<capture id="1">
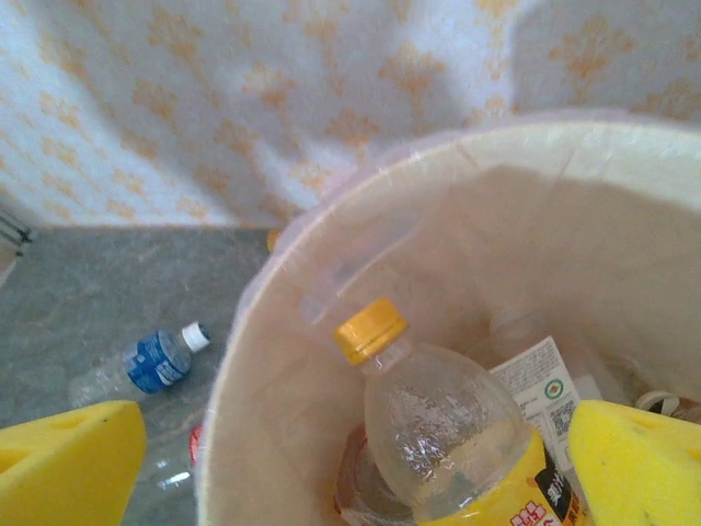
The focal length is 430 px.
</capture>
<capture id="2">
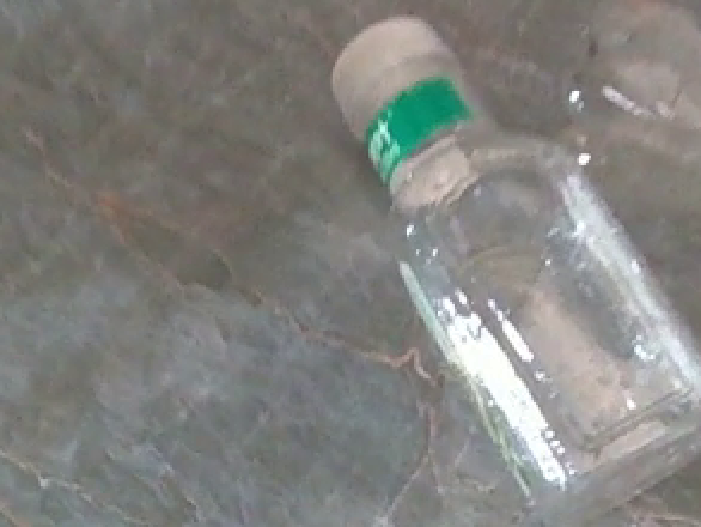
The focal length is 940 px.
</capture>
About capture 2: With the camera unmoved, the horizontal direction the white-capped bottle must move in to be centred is left.
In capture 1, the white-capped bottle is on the left.
